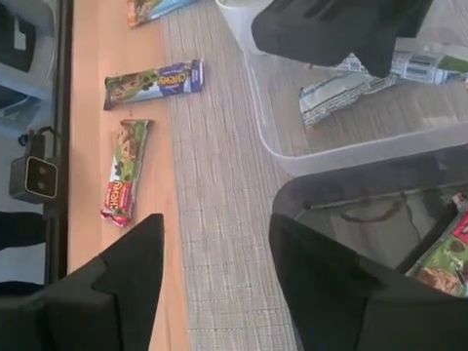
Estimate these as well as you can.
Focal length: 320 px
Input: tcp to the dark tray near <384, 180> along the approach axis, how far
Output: It's 4.5 in.
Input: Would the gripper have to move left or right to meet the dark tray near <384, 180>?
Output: Looks like right.
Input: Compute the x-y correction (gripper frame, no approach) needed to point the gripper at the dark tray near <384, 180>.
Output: Go 5.2 in right and 1.1 in down.
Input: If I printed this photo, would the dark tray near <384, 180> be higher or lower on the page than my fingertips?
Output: The dark tray near <384, 180> is higher in the photo.
